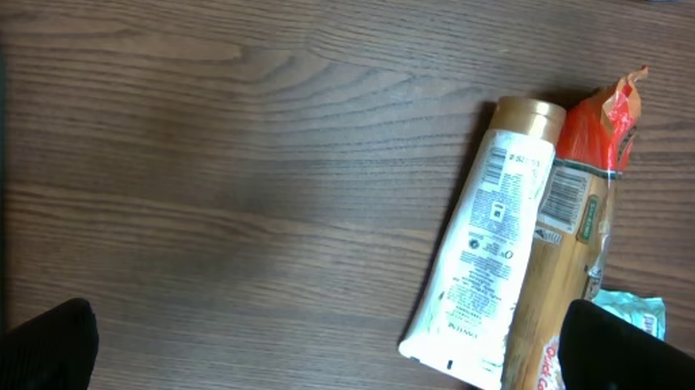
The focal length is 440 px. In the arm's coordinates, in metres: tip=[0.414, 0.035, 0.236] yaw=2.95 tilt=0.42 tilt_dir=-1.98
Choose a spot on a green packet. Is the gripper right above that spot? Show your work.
Green packet: pixel (640, 310)
Spot straight below the gripper: (289, 198)
Error right in the image: about 0.285 m
Error up in the image: about -0.090 m
Image right, in the arm's axes = (cos(yaw), sin(yaw)) = (cos(2.95), sin(2.95)) = (-0.982, 0.190)
Image up, in the arm's axes = (-sin(yaw), cos(yaw)) = (-0.190, -0.982)
Move = error right * image right + error up * image up = 0.285 * (-0.982, 0.190) + (-0.090) * (-0.190, -0.982) = (-0.263, 0.143) m
New position = tip + move = (0.414, 0.035) + (-0.263, 0.143) = (0.151, 0.178) m
Length of the move = sqrt((-0.263)^2 + 0.143^2) = 0.299 m
Lined up (within 0.02 m)? 0.299 >= 0.02, so no
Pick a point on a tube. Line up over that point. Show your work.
Tube: pixel (453, 341)
Spot straight below the gripper: (289, 198)
Error right in the image: about 0.122 m
Error up in the image: about -0.106 m
Image right, in the arm's axes = (cos(yaw), sin(yaw)) = (cos(2.95), sin(2.95)) = (-0.982, 0.190)
Image up, in the arm's axes = (-sin(yaw), cos(yaw)) = (-0.190, -0.982)
Move = error right * image right + error up * image up = 0.122 * (-0.982, 0.190) + (-0.106) * (-0.190, -0.982) = (-0.100, 0.127) m
New position = tip + move = (0.414, 0.035) + (-0.100, 0.127) = (0.314, 0.162) m
Length of the move = sqrt((-0.100)^2 + 0.127^2) = 0.162 m
Lined up already (within 0.02 m)? 0.162 >= 0.02, so no
